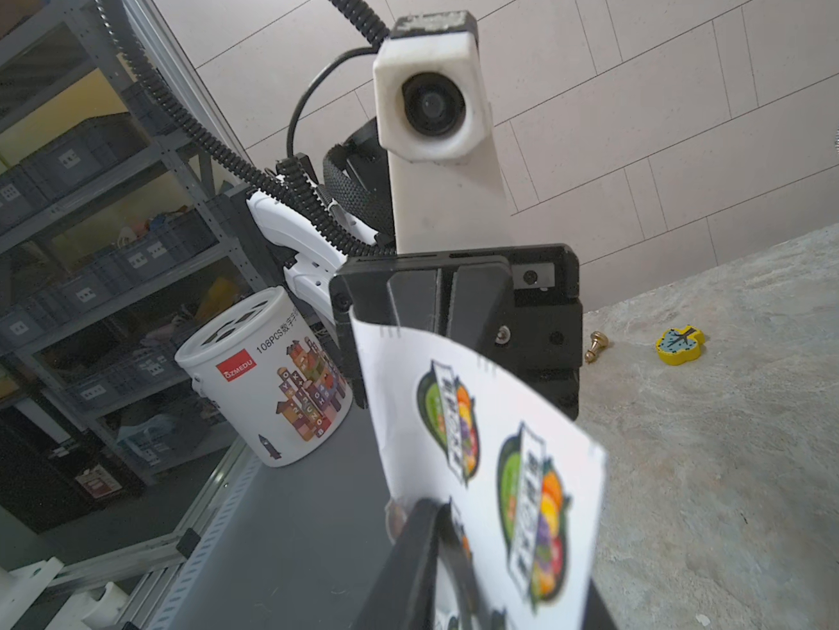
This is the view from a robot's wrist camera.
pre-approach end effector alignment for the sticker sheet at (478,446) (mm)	left 1 and up 32
